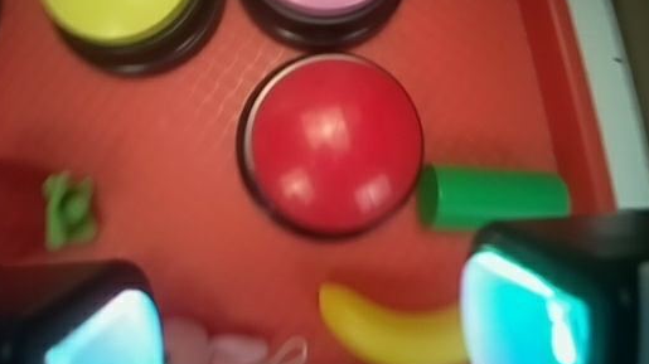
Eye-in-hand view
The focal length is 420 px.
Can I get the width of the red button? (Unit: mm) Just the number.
73
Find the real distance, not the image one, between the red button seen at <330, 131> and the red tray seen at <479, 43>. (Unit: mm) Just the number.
100
